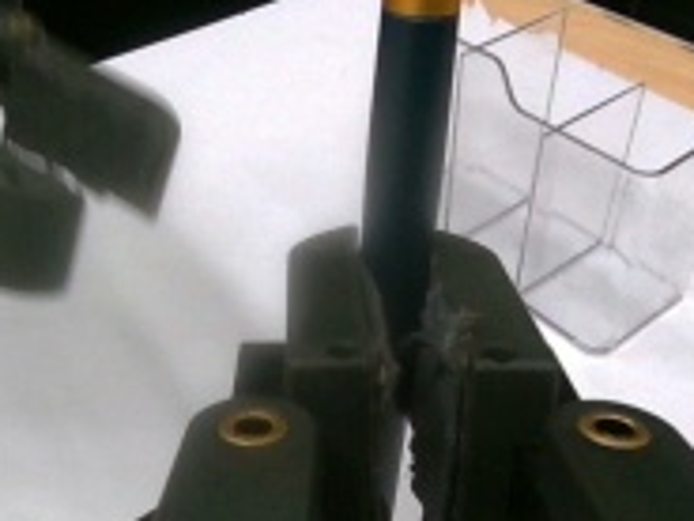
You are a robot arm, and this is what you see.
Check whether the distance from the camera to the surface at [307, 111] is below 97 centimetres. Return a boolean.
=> True
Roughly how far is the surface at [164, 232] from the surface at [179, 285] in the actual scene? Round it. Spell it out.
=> Four centimetres.
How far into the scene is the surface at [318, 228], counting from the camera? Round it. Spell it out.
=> Thirty-eight centimetres.
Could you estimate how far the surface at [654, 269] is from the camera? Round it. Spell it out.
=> Thirty-one centimetres.
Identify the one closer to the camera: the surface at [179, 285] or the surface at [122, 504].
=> The surface at [122, 504].
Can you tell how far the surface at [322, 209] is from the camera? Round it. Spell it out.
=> Thirty-nine centimetres.
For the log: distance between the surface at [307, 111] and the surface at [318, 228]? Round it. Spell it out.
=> Ten centimetres.
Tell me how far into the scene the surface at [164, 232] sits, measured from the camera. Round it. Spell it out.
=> Thirty-eight centimetres.
